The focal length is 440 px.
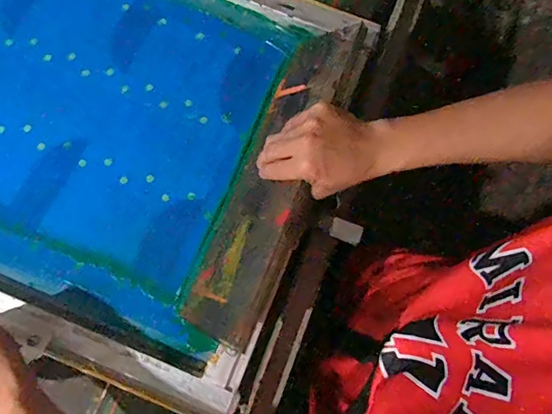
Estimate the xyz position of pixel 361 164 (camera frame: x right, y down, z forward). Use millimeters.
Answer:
(85, -44, 441)

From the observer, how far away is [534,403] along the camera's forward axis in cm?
25.6

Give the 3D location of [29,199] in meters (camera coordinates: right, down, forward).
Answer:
(-0.304, -0.011, 0.536)

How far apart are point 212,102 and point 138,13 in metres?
0.171

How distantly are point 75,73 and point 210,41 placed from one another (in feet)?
0.606

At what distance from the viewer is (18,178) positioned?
54.1cm

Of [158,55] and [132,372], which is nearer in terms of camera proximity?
[132,372]

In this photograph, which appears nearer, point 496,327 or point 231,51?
point 496,327

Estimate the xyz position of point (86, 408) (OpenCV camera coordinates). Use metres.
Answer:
(-0.205, 0.215, 0.484)

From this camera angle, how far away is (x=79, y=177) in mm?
544

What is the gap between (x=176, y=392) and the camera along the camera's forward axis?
47.3 centimetres

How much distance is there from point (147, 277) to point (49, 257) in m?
0.116

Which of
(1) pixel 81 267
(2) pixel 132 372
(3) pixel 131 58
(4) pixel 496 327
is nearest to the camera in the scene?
(4) pixel 496 327

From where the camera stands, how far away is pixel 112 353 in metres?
0.475

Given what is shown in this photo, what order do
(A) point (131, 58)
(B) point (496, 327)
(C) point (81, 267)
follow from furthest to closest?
(A) point (131, 58) > (C) point (81, 267) > (B) point (496, 327)

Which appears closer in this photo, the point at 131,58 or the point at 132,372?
the point at 132,372

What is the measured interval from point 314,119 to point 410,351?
24.6 cm

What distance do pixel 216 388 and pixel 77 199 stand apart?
27.8 cm

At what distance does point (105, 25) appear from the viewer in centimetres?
58.7

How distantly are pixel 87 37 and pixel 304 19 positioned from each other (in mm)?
298

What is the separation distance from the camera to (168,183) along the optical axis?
545 millimetres

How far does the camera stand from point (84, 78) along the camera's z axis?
0.572 meters

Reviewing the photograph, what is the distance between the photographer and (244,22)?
0.598m
